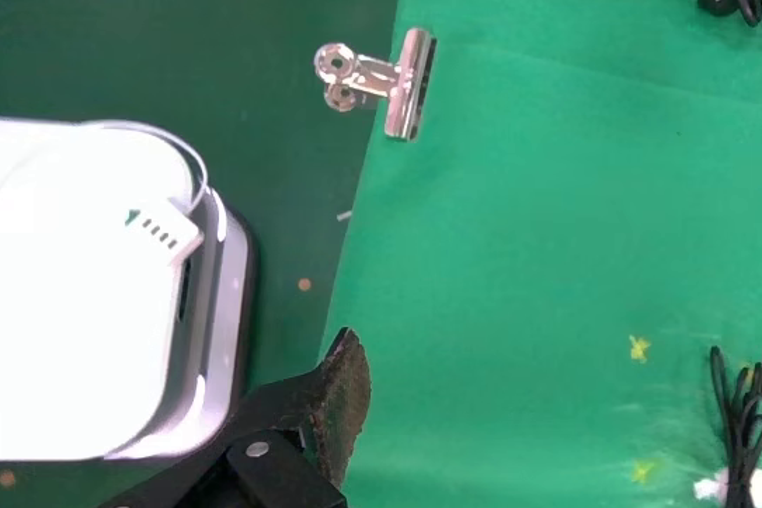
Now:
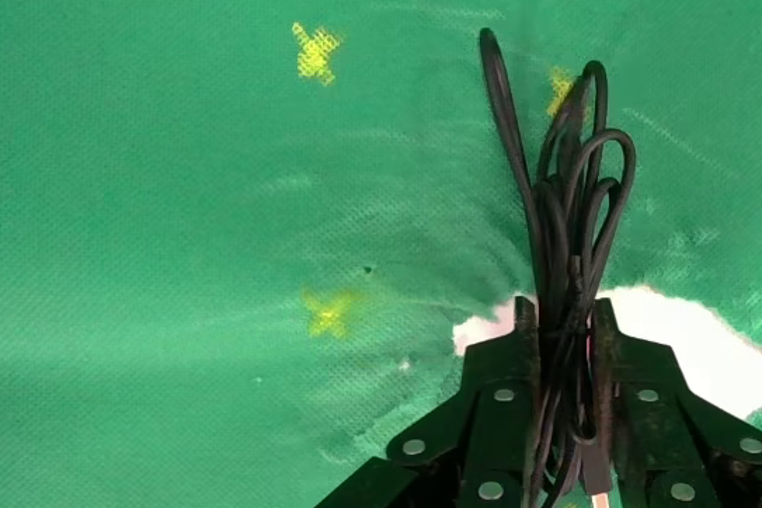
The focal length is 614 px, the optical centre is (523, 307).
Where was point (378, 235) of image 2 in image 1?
[663, 434]
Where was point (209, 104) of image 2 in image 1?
[593, 369]
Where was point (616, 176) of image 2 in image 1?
out of view
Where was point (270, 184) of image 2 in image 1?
[617, 406]
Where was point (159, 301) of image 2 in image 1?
[563, 457]
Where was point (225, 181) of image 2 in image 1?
[597, 404]
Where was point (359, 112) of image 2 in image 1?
[657, 377]
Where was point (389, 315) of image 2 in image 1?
[667, 473]
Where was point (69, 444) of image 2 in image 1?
out of view
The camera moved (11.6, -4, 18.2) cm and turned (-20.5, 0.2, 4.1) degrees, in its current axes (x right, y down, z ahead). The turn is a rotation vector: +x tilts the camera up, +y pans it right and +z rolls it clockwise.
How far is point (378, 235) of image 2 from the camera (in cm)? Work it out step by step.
In image 1: (663, 434)
Lens distortion: small
Without the rotation = (663, 434) rotated by (20.5, -0.2, -4.1) degrees = (661, 202)
Parallax in x = 661 - 378 = 283 px
Pixels from centre = 661 - 523 = 138 px
Depth = (focal length * move right - pixels from centre * move ahead) / parallax = (614 * 11.6 - 138 * 18.2) / 283 = (7122.4 - 2511.6) / 283 = 4610.8 / 283 = 16.3 cm
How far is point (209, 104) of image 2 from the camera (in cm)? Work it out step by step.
In image 1: (593, 369)
Lens distortion: small
Without the rotation = (593, 369) rotated by (20.5, -0.2, -4.1) degrees = (589, 140)
Parallax in x = 589 - 209 = 380 px
Pixels from centre = 589 - 523 = 66 px
Depth = (focal length * move right - pixels from centre * move ahead) / parallax = (614 * 11.6 - 66 * 18.2) / 380 = (7122.4 - 1201.2) / 380 = 5921.2 / 380 = 15.6 cm
